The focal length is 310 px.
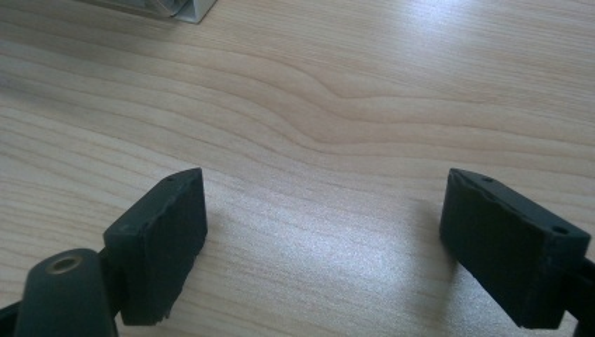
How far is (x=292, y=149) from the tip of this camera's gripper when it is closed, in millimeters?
21

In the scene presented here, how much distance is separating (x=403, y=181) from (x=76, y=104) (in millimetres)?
141

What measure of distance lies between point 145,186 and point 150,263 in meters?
0.06

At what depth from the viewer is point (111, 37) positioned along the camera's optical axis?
0.15 metres

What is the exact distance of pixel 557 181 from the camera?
11.6 centimetres

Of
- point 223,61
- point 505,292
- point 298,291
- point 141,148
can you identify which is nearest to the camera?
point 505,292

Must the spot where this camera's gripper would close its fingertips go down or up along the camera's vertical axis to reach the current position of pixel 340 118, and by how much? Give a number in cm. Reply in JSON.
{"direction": "up", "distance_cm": 2.9}

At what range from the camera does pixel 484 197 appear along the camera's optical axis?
0.243 feet

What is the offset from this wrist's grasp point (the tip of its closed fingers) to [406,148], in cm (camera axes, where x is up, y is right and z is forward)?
(1.7, 3.5, 0.9)

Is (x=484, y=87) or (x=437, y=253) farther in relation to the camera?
(x=484, y=87)

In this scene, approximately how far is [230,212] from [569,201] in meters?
0.12

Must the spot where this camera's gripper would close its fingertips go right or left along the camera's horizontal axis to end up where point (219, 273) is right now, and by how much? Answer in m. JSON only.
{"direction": "left", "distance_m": 0.034}

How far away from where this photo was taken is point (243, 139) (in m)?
0.12

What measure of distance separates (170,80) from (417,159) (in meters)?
0.11

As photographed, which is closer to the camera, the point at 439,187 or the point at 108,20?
the point at 439,187

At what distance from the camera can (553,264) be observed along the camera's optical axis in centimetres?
6.1

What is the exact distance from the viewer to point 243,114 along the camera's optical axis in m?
0.13

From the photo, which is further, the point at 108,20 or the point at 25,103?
the point at 108,20

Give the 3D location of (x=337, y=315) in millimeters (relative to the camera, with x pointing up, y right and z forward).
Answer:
(-45, 13, 94)

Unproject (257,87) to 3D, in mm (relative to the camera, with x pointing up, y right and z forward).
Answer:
(36, -17, 135)

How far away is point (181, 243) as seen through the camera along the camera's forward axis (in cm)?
7.5

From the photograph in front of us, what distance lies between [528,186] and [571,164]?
2.3 centimetres

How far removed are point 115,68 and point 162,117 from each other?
0.131 feet

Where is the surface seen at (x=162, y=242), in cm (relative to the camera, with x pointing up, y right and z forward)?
(-1.6, -2.9, 6.6)

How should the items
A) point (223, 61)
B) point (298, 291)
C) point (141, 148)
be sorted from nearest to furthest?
point (298, 291) < point (141, 148) < point (223, 61)

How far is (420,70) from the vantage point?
0.461 feet

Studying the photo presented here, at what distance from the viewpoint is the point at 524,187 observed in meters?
0.11
